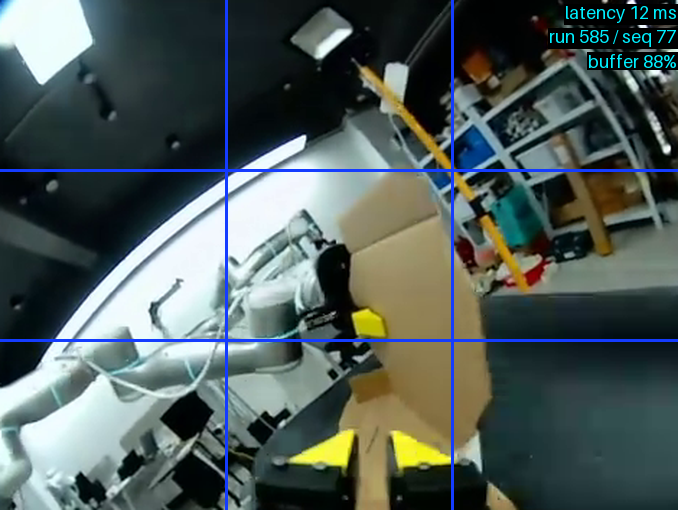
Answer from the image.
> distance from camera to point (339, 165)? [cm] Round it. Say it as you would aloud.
Three hundred sixty-nine centimetres
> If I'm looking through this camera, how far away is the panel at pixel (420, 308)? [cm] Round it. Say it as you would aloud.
Twenty-two centimetres
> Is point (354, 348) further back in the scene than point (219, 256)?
No
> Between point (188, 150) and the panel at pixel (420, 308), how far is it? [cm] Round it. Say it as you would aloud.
Three hundred fifty-two centimetres
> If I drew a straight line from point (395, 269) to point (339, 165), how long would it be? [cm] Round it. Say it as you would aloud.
Three hundred sixty-three centimetres
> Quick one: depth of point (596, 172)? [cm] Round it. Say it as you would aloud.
One hundred sixty-four centimetres
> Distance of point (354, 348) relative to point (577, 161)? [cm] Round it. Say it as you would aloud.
Two hundred eleven centimetres
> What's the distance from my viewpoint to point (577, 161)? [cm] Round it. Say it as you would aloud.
One hundred sixty-eight centimetres
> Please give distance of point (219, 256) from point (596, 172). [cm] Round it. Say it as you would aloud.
Three hundred sixty-four centimetres
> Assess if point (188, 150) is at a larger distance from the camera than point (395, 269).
Yes
